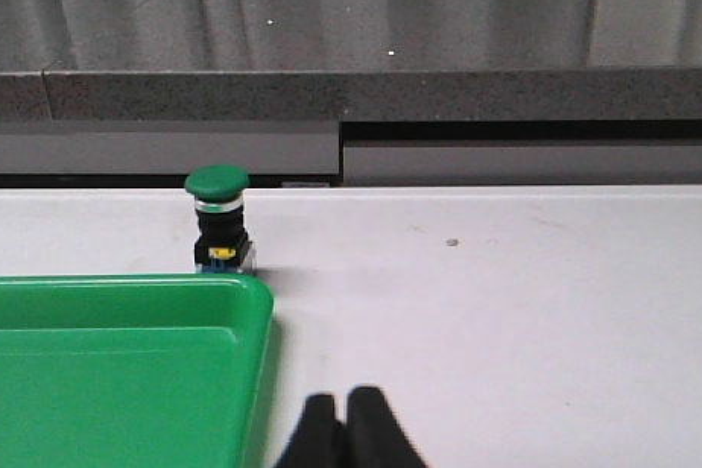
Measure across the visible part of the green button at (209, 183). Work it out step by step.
True size ~ 3.6 cm
Endpoints: (186, 183), (248, 183)
Size in pixels = 248 - 186 = 62 px
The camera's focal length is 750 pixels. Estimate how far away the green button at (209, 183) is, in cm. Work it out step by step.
Distance = focal length * true size / size in pixels = 750 * 3.6 / 62 = 43.5 cm
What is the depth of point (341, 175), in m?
0.615
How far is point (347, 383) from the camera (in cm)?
39.5
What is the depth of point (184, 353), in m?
0.420
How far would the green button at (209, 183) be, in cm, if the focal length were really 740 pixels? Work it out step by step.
Distance = focal length * true size / size in pixels = 740 * 3.6 / 62 = 43.0 cm
